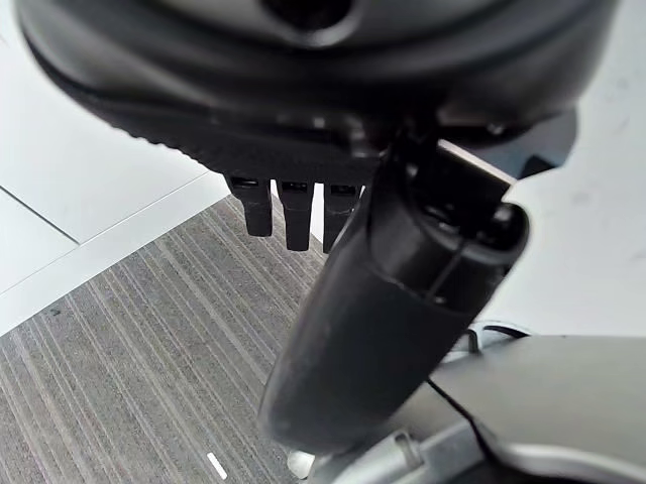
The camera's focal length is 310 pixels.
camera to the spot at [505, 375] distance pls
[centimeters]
9.2 cm.
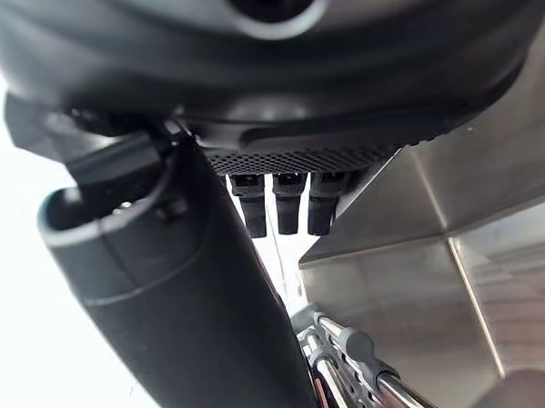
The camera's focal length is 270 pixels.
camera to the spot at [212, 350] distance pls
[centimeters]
6.2 cm.
